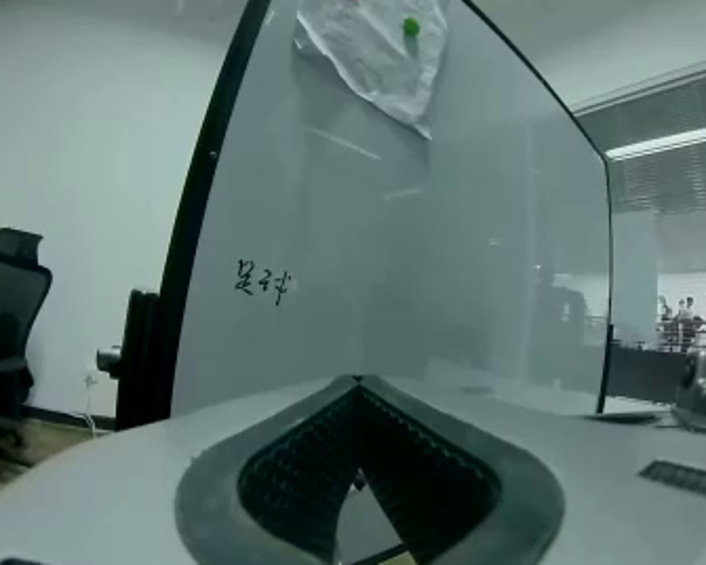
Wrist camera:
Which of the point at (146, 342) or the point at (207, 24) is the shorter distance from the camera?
It looks like the point at (146, 342) is nearer.

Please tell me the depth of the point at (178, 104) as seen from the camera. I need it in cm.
Around 177.0 centimeters.

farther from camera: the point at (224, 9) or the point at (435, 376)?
The point at (224, 9) is more distant.

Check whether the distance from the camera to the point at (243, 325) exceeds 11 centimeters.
Yes.

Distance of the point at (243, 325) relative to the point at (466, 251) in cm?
Approximately 30.0 centimeters.

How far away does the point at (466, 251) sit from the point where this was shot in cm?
Looks like 41.5 centimeters.

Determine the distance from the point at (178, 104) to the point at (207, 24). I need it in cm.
72.8 centimeters or so.

